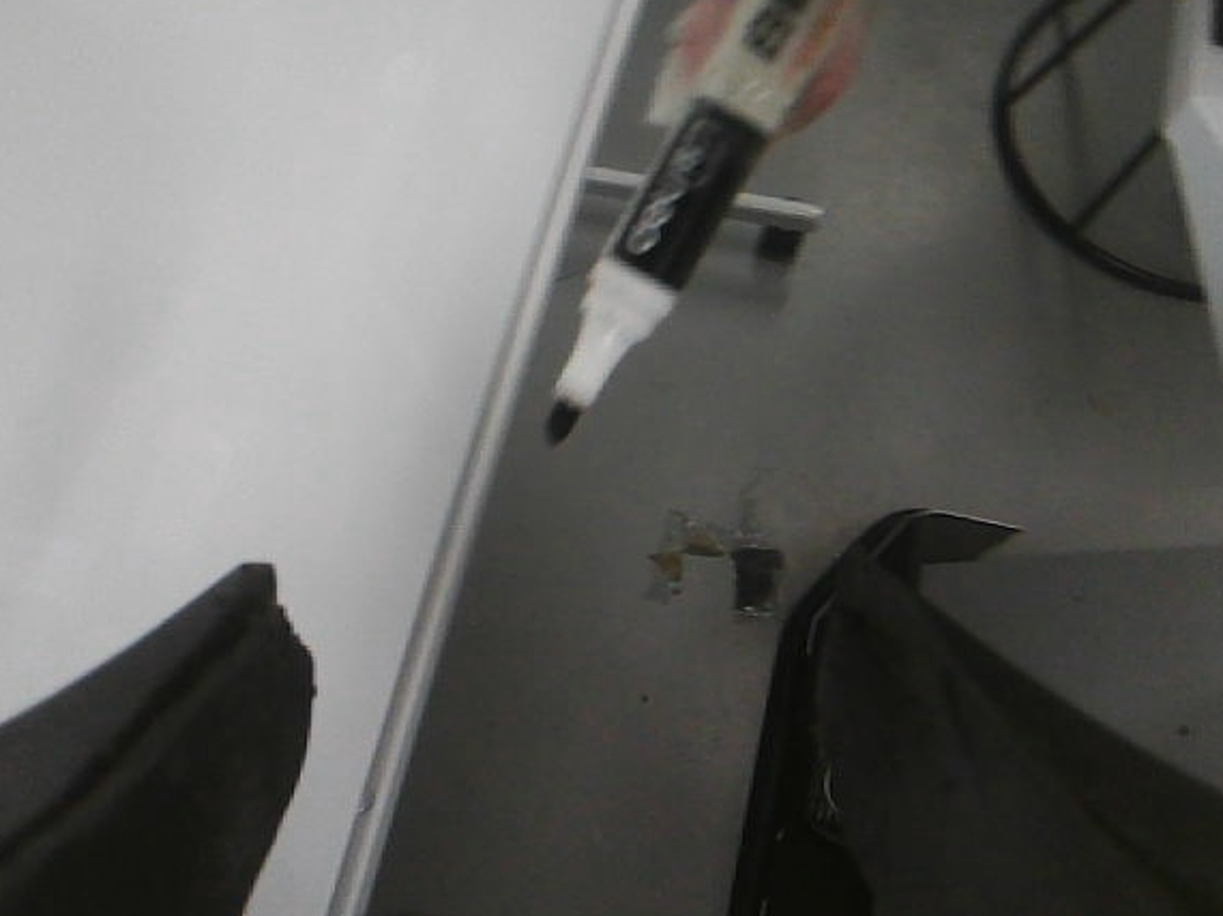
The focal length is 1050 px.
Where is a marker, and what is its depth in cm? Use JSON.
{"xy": [779, 37], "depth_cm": 16.1}
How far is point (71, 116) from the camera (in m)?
0.31
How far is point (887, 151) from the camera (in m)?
1.31
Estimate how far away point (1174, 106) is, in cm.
41.8
